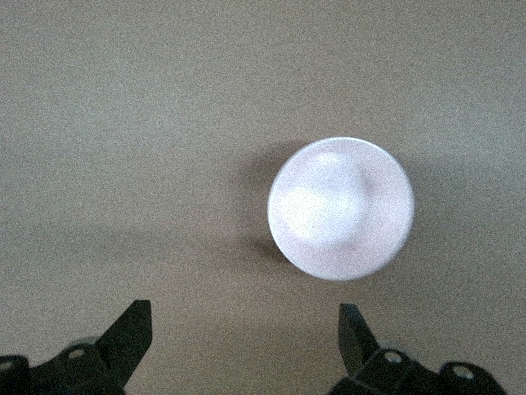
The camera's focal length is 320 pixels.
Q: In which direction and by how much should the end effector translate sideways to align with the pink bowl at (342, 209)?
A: Right by 83 mm.
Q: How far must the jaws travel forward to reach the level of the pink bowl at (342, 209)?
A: ~143 mm.
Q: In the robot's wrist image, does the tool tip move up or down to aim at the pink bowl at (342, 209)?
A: Up.
